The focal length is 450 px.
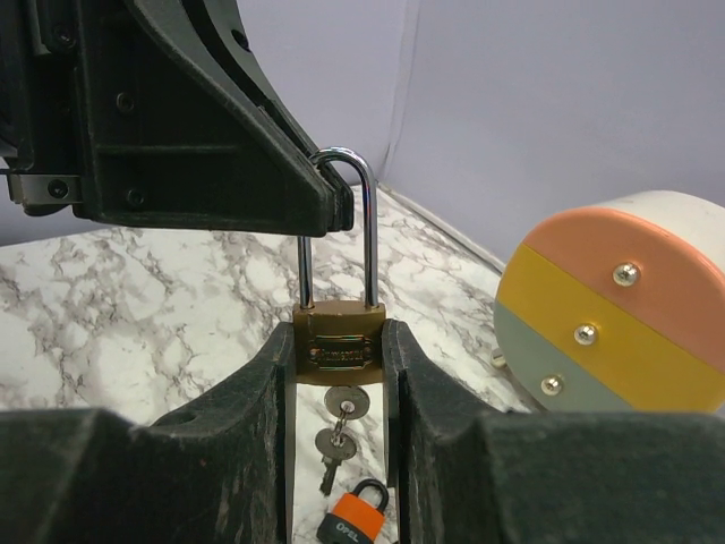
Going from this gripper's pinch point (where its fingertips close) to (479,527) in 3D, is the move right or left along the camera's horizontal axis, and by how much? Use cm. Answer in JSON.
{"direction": "right", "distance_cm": 1.7}

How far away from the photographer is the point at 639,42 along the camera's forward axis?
542mm

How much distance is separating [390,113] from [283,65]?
26.4 cm

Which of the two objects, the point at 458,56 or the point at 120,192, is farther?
the point at 458,56

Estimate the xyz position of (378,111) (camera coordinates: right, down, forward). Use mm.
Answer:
(29, -326, 894)

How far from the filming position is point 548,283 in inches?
18.27

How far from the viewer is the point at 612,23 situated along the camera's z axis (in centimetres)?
56.0

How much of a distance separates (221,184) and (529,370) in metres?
0.460

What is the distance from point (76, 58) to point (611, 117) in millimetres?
632

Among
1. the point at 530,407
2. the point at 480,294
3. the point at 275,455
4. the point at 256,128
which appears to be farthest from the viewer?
the point at 480,294

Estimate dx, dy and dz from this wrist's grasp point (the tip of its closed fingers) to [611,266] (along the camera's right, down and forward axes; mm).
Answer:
(235, -25, 261)

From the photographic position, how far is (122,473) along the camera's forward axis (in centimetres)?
3.7

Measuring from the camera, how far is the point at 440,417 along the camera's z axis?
70mm

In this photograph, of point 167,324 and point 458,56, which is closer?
point 167,324

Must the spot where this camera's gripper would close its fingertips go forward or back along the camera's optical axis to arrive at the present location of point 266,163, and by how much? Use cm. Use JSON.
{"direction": "back", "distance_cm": 2.1}

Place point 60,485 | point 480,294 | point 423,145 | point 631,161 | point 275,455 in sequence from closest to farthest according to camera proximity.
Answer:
point 60,485
point 275,455
point 631,161
point 480,294
point 423,145

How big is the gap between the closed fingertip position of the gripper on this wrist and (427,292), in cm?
53.5

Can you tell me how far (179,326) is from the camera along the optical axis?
1.743 feet

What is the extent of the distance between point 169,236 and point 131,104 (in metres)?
0.575

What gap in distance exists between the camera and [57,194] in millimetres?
143

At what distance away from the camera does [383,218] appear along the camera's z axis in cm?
84.0

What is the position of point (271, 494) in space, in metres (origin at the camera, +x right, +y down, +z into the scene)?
(-0.017, 0.039, 0.079)

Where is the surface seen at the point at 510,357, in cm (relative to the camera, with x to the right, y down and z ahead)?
(17.3, 9.9, 52.8)

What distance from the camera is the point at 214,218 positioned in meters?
0.138

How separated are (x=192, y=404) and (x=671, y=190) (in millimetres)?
580

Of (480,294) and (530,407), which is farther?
(480,294)

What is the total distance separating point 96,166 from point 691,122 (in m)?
0.623
